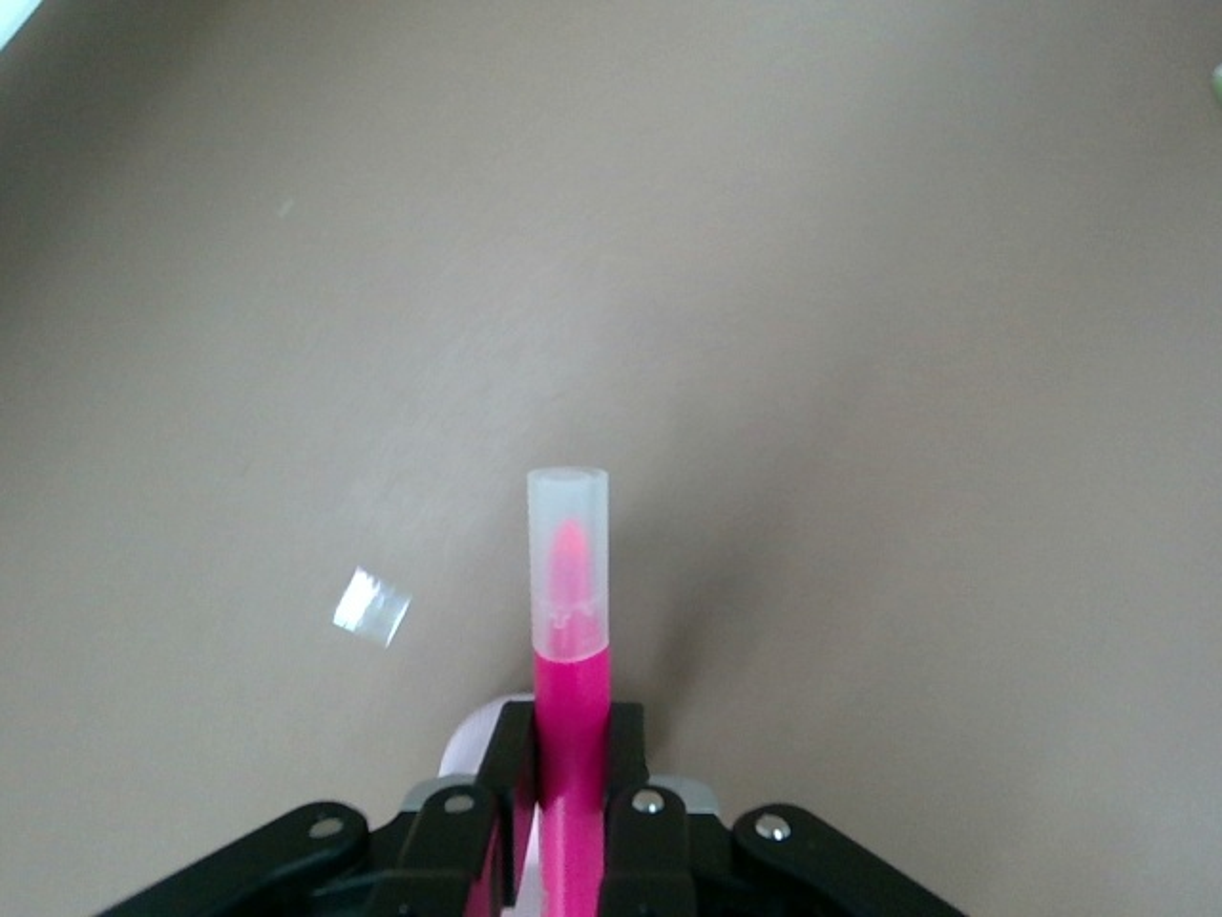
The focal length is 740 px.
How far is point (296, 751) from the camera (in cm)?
33.9
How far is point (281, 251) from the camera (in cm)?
34.7
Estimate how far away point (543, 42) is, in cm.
36.4
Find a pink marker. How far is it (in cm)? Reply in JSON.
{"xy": [566, 497], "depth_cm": 13.6}
